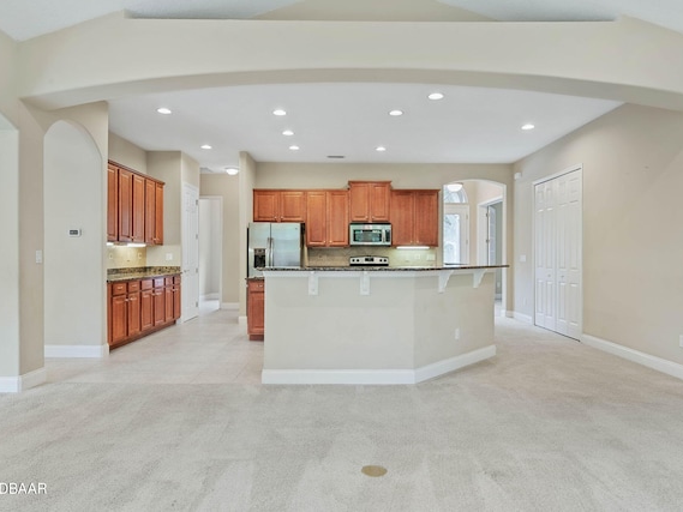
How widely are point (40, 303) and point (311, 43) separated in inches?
132

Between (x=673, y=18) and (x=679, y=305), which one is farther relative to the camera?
(x=679, y=305)

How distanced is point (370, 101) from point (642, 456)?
396 cm

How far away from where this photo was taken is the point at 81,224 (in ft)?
16.2

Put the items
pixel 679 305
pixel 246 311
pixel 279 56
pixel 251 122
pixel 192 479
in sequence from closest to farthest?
1. pixel 192 479
2. pixel 279 56
3. pixel 679 305
4. pixel 251 122
5. pixel 246 311

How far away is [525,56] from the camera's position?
3393mm

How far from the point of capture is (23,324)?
367 centimetres

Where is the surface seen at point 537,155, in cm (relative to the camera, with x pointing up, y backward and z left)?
(168, -714, -326)

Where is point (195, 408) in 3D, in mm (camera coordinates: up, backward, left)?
(-1184, -3274, 1139)

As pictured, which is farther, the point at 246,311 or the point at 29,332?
the point at 246,311

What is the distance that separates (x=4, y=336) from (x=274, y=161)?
518cm

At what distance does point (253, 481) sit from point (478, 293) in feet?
10.8

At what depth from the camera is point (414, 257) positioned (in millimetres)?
8090

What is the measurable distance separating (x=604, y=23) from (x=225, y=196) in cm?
753

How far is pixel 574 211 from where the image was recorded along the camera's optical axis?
6.07m

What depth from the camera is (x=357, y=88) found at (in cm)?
439

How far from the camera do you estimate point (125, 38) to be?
135 inches

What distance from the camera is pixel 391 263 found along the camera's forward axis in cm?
807

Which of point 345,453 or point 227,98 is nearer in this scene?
point 345,453

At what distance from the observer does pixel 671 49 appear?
3.59 metres

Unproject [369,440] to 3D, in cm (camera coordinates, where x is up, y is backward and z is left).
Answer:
(-118, -271, -18)

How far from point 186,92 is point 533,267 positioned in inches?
234

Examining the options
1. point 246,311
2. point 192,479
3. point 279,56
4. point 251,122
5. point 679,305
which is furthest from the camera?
point 246,311
